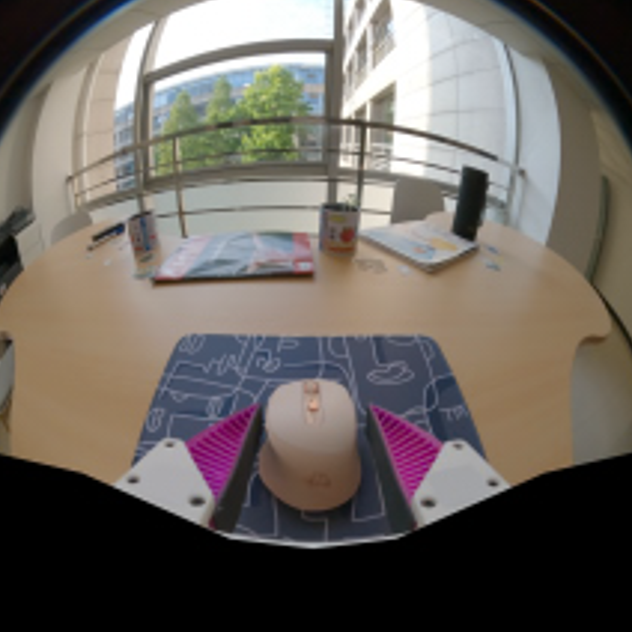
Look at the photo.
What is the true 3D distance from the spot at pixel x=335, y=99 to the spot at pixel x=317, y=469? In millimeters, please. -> Around 1945 mm.
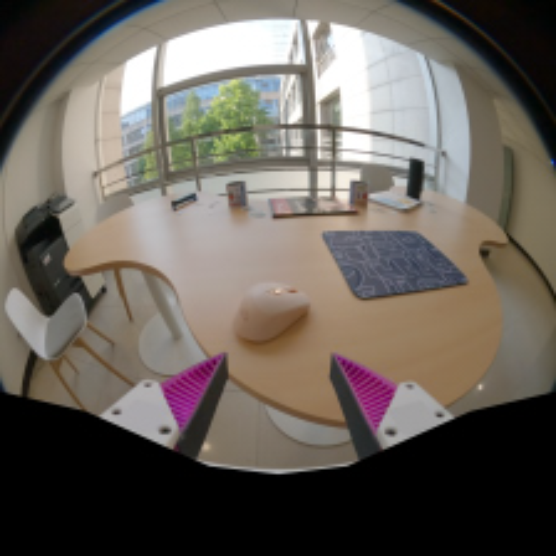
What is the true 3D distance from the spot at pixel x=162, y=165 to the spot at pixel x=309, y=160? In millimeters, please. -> Around 1501 mm.
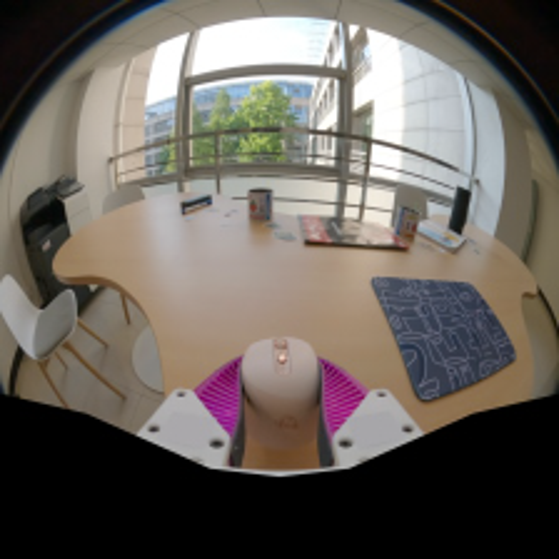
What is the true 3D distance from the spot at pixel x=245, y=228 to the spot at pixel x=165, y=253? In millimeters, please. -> Around 219 mm.
